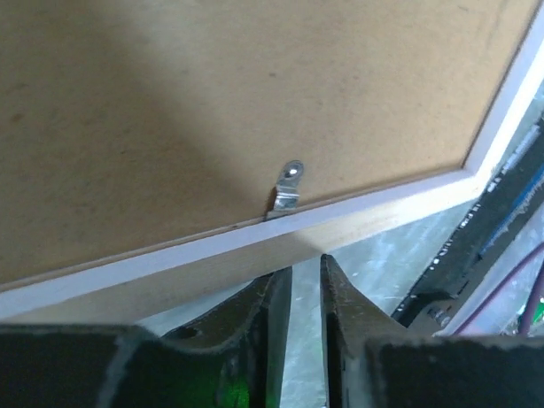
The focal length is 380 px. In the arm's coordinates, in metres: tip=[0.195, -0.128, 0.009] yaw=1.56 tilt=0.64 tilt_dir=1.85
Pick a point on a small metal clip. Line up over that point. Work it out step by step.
Small metal clip: at (285, 201)
Spot straight below the gripper: (303, 259)
Offset right in the image ~ -0.004 m
Offset up in the image ~ 0.029 m
Image right, in the arm's axes = (cos(yaw), sin(yaw)) = (cos(1.56), sin(1.56)) = (0.011, 1.000)
Image up, in the arm's axes = (-sin(yaw), cos(yaw)) = (-1.000, 0.011)
Move = offset right * image right + offset up * image up = -0.004 * (0.011, 1.000) + 0.029 * (-1.000, 0.011) = (-0.029, -0.004) m
New position = tip + move = (0.195, -0.128) + (-0.029, -0.004) = (0.166, -0.132) m
Length of the move = sqrt((-0.029)**2 + (-0.004)**2) = 0.029 m
Lined up already (within 0.02 m)? 0.029 >= 0.02, so no
